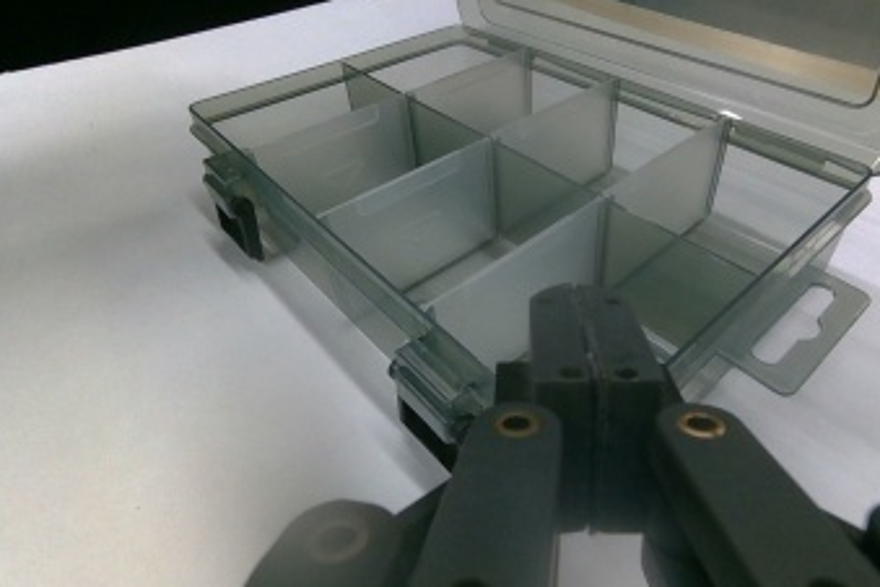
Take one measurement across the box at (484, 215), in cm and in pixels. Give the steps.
Physical size ~ 20.2 cm
Endpoints: (219, 215), (857, 215)
Apparent size = 857 - 219 = 638 px
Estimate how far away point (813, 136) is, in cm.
16.9
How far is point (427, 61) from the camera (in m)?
0.246
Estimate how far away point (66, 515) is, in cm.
13.6
